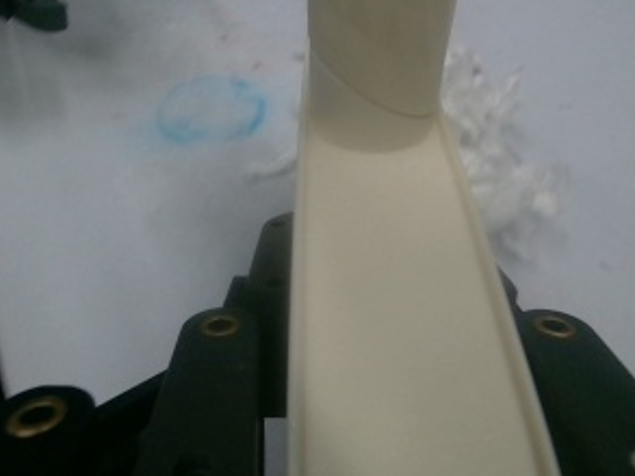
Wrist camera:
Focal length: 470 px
### Can you tell how far the scraps @ (x=501, y=182) is from the camera?
A. 0.190 m
B. 0.330 m
A.

### Which has more distance from the camera: the block @ (x=406, y=336) or the spot at (x=165, y=33)?
A. the spot at (x=165, y=33)
B. the block @ (x=406, y=336)
A.

### What depth would a depth sensor at the camera report for the spot at (x=434, y=355)?
A. 0.033 m
B. 0.147 m
C. 0.069 m
D. 0.311 m
C.

### Compare the depth of the spot at (x=620, y=293) and the spot at (x=222, y=81). Which is farther?
A. the spot at (x=222, y=81)
B. the spot at (x=620, y=293)
A.

### The scraps @ (x=501, y=182) and the spot at (x=165, y=33): distance?
A. 0.367 m
B. 1.460 m
C. 0.732 m
D. 0.184 m
D.

### how far away is the spot at (x=339, y=226) from the camera in this shot
A. 0.189 m
B. 0.019 m
C. 0.088 m
D. 0.041 m
C.

